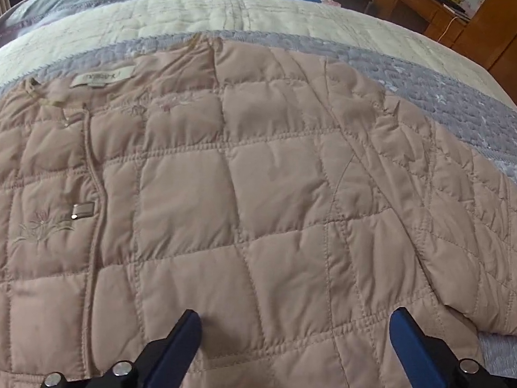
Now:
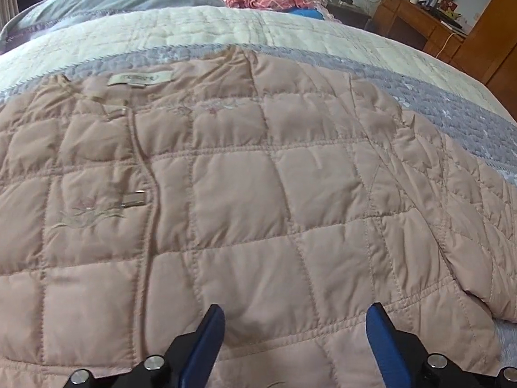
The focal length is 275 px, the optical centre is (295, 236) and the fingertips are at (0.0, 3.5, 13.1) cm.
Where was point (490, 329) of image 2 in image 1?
[472, 346]
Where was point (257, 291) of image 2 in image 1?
[199, 306]
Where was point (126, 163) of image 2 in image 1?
[78, 171]
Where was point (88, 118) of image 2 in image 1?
[48, 125]
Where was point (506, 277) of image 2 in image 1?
[496, 286]
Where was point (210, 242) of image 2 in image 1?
[152, 253]
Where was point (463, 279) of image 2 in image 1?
[442, 291]
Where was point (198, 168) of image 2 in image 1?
[146, 173]
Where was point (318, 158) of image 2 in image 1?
[277, 155]
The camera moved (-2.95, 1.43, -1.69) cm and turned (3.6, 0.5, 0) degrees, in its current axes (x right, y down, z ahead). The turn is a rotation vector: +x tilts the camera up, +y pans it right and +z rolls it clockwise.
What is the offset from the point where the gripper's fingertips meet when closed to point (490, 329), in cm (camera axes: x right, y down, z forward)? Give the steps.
In image 1: (472, 346)
Lens distortion: noticeable, but triangulation still works here
Without the rotation = (472, 346) rotated by (-3.6, -0.5, 0) degrees = (473, 366)
Shift in y = 366 − 329 = 37 px
Pixels from centre = 366 − 236 = 130 px
Depth = (focal length × move down − pixels from centre × move ahead) ÷ shift = (275 × 1.43 − 130 × (-1.69)) ÷ 37 = (393.25 − (-219.7)) ÷ 37 = 612.95 ÷ 37 = 16.6 cm
Right of the camera ≈ 15.3 cm
Down from the camera ≈ 7.3 cm
Offset = (right, down, depth) − fingertips = (15.3, 7.3, 16.6) − (0.0, 3.5, 13.1) = (15.3, 3.8, 3.5) cm
If I closed now, would that point be between the fingertips? no
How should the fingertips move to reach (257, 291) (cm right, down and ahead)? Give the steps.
In image 1: (199, 306)
Lens distortion: too large to triangulate
Estimated depth ≈ 14.1 cm
Right of the camera = (x − centre x) × depth ÷ focal length = (257 − 295) × 14.1 ÷ 275 = -1.9 cm
Down from the camera = (y − centre y) × depth ÷ focal length = (291 − 236) × 14.1 ÷ 275 = 2.8 cm
Offset = (right, down, depth) − fingertips = (-1.9, 2.8, 14.1) − (0.0, 3.5, 13.1) = (-1.9, -0.7, 1.0) cm
If I closed now, would that point be between the fingertips? maybe
